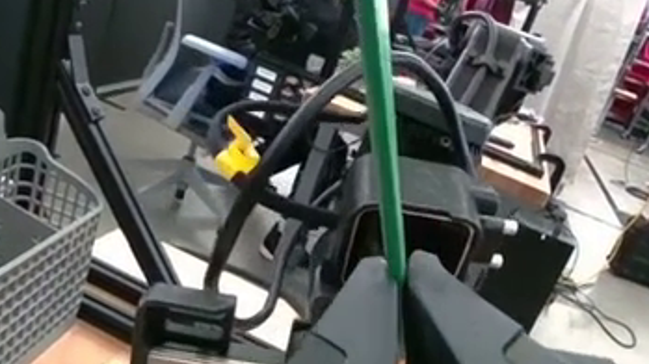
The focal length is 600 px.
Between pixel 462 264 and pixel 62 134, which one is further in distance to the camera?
pixel 62 134

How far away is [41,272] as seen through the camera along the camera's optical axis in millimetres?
480

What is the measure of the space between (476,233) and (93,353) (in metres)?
0.46

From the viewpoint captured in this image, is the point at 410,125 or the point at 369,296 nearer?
the point at 369,296

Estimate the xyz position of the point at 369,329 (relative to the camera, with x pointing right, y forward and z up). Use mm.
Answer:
(6, 76, -19)

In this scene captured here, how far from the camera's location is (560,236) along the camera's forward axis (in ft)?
7.21

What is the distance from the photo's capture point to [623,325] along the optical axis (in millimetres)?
3205

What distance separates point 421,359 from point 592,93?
365.2 cm

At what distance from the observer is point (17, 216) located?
537 millimetres

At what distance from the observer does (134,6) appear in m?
2.83

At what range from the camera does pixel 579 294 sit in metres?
3.42

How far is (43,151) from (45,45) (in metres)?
0.10

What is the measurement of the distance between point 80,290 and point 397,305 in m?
0.56

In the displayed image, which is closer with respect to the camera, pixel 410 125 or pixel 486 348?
pixel 486 348

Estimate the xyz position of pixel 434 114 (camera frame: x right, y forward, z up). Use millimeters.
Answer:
(51, 283, 32)

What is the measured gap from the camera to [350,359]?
6.8 centimetres

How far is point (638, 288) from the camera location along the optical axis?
12.459 feet
